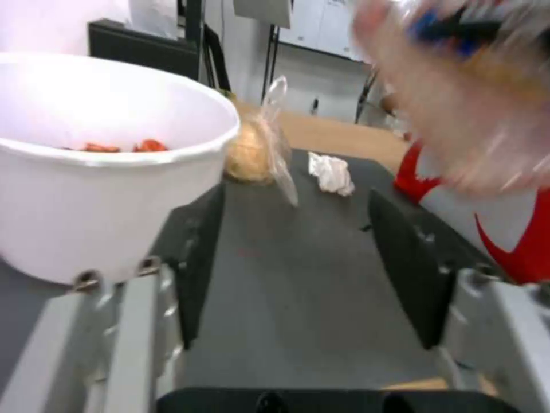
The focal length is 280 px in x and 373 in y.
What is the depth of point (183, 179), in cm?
19.8
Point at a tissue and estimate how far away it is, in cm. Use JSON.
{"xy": [331, 173], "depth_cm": 42.2}
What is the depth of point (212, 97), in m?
0.308
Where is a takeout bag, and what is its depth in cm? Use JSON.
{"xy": [515, 241], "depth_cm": 33.6}
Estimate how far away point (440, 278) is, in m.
0.080
